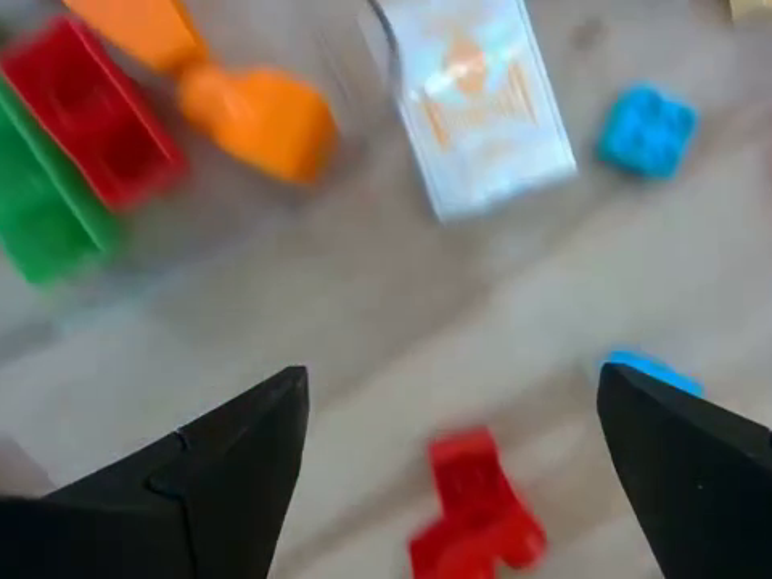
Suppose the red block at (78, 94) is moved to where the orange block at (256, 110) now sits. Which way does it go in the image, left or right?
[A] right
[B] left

[A]

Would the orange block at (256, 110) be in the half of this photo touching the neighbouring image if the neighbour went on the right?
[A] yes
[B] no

[B]

